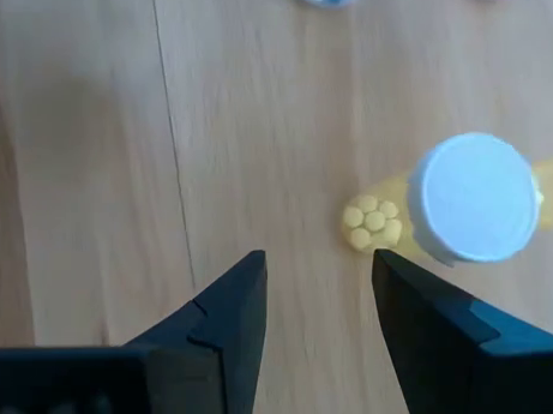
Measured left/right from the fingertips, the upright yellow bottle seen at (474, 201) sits 0.026 meters right.
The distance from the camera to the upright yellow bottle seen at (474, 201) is 0.078 meters.
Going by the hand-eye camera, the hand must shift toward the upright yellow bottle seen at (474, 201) up.
